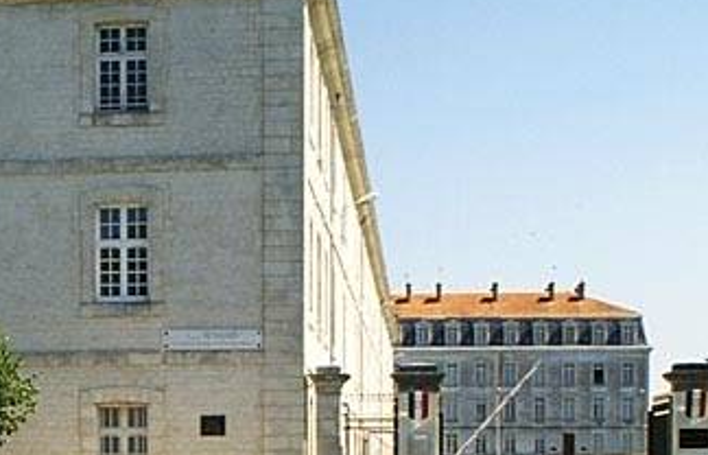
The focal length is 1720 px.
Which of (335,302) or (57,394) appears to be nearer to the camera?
(57,394)

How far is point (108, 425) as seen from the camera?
3038cm

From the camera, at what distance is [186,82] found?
3018cm

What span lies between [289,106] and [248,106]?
735 millimetres

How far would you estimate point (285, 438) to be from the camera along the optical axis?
2972 centimetres

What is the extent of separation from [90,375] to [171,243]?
2.72 metres

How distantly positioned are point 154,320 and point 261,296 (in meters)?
1.96

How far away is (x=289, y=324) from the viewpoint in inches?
1179

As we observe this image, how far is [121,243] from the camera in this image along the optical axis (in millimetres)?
30406

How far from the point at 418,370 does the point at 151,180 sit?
585 cm

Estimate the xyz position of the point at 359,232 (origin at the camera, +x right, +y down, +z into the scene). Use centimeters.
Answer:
(17, 18, 5741)

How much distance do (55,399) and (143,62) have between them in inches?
243

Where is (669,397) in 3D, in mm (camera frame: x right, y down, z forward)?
(5532, 2968, 30690)

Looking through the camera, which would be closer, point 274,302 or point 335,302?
point 274,302

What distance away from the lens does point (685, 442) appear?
96.0 ft

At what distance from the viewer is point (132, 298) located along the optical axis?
30338 mm

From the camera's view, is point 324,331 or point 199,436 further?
point 324,331

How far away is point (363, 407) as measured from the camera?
166ft

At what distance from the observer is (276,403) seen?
2983cm

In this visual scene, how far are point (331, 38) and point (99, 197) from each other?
8278mm

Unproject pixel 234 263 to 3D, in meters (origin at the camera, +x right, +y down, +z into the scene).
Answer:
(-2.09, 0.63, 30.09)
